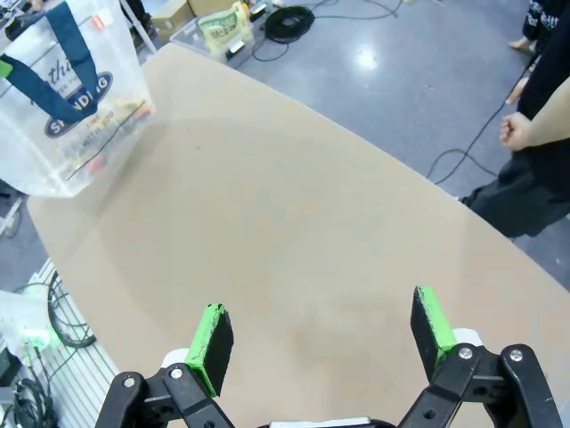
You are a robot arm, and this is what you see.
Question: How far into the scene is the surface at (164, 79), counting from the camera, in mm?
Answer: 707 millimetres

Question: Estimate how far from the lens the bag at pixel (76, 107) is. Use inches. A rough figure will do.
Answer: 17 inches

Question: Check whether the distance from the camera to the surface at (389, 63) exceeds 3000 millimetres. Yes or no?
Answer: no

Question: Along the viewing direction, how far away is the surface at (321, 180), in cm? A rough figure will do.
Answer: 54 centimetres

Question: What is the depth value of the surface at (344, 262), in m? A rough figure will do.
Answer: 0.49 metres

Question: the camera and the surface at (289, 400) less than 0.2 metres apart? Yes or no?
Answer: no

